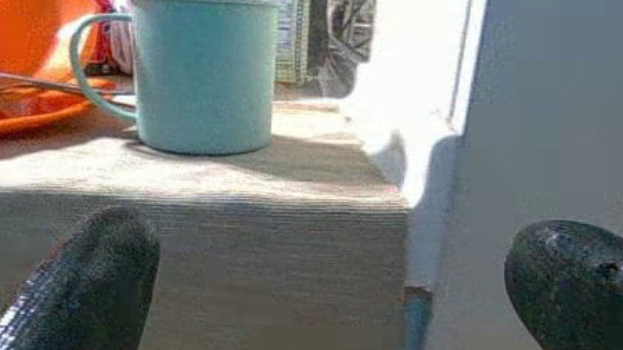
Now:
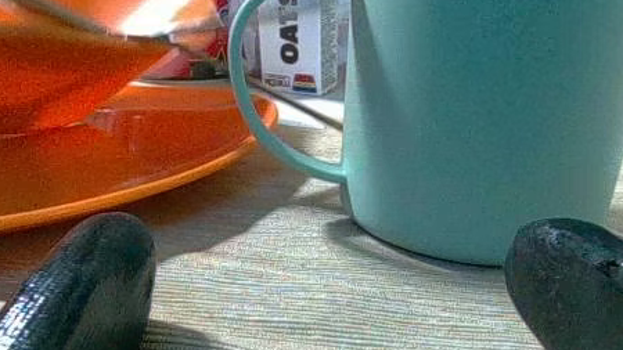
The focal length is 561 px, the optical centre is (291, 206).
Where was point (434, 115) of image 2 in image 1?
[170, 87]
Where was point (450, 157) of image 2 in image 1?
[180, 106]
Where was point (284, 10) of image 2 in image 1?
hidden
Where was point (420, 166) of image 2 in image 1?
[169, 112]
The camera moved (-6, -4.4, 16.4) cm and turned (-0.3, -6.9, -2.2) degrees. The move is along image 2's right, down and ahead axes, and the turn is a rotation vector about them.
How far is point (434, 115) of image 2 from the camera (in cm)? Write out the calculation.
Match in image 1: (170, 87)
Lens distortion: small
Corrected for the turn = (170, 87) rotated by (0.3, 6.9, 2.2) degrees = (244, 83)
Shift in x = 244 - 434 = -190 px
Pixels from centre = 244 - 291 = -47 px
Depth = (focal length * move right - pixels from centre * move ahead) / shift = (561 * (-6) - (-47) * 16.4) / (-190) = (-3366 - (-770.8)) / (-190) = -2595.2 / (-190) = 13.7 cm
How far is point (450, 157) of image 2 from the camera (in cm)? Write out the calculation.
Match in image 1: (180, 106)
Lens distortion: small
Corrected for the turn = (180, 106) rotated by (0.3, 6.9, 2.2) degrees = (253, 102)
Shift in x = 253 - 450 = -197 px
Pixels from centre = 253 - 291 = -38 px
Depth = (focal length * move right - pixels from centre * move ahead) / shift = (561 * (-6) - (-38) * 16.4) / (-197) = (-3366 - (-623.2)) / (-197) = -2742.8 / (-197) = 13.9 cm
